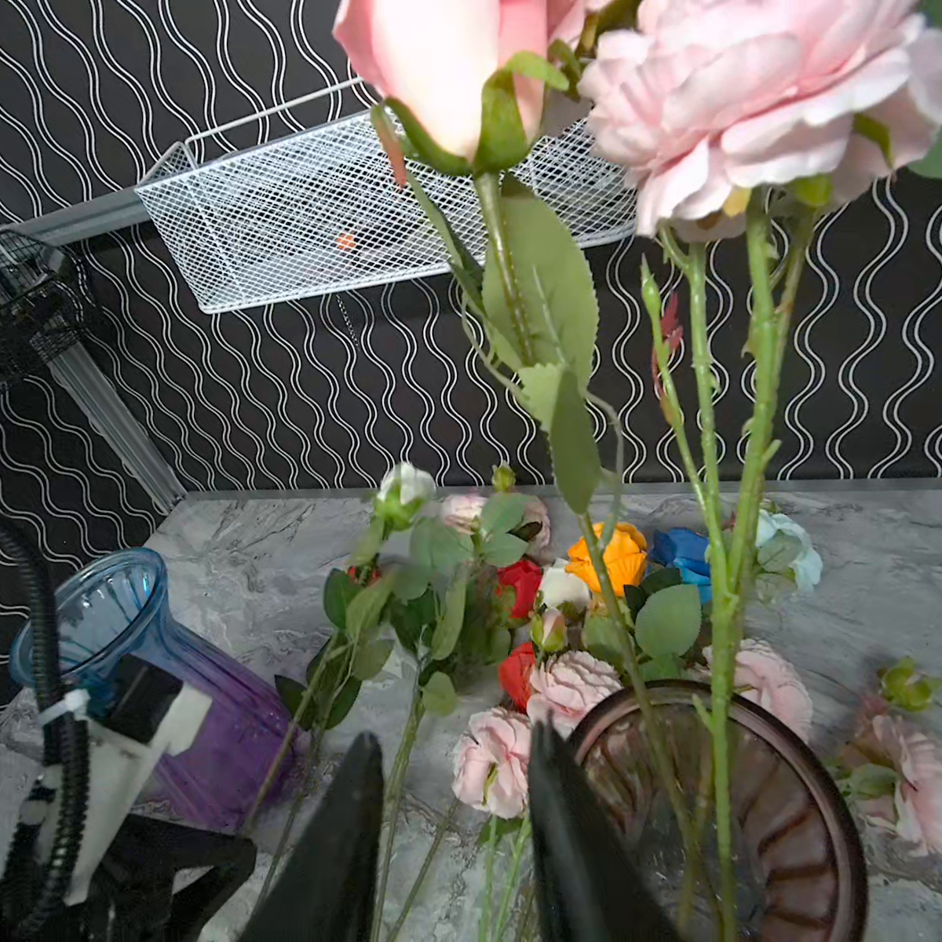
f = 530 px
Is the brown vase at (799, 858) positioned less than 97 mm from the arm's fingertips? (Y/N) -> N
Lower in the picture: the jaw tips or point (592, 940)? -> point (592, 940)
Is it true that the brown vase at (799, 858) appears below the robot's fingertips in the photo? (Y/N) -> Y
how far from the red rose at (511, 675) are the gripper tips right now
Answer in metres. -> 0.352 m
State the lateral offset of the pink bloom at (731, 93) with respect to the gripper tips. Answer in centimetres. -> right by 5.7 cm
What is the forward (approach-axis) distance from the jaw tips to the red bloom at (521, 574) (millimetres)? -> 354 mm
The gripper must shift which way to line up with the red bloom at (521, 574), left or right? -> right
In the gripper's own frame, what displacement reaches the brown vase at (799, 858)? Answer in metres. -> right by 0.121 m, down by 0.110 m, forward by 0.041 m
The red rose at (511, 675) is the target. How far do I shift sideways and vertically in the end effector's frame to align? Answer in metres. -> right by 0.049 m, down by 0.251 m
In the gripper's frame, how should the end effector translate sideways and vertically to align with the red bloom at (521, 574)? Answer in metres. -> right by 0.070 m, down by 0.243 m
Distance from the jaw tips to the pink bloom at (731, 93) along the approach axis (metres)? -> 0.062 m
